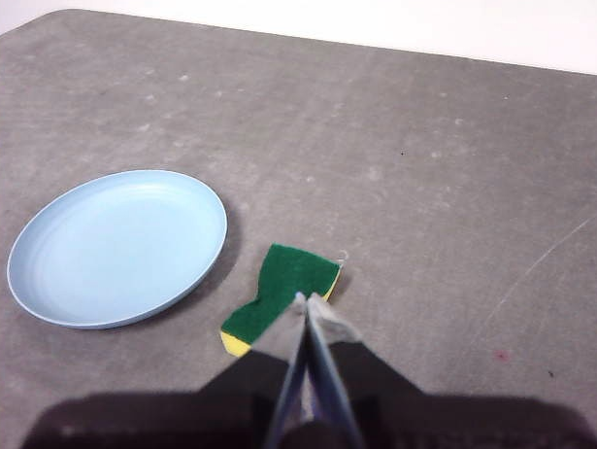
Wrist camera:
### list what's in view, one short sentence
A light blue plate and a green and yellow sponge sit on a grey surface, with gripper fingers at the bottom.

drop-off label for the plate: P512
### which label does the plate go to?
Label P512

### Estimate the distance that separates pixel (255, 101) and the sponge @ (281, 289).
362 millimeters or so.

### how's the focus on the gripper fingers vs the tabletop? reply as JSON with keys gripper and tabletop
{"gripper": "blurry", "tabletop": "mostly sharp"}

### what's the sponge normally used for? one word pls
Cleaning

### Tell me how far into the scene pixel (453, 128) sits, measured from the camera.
About 572 millimeters.

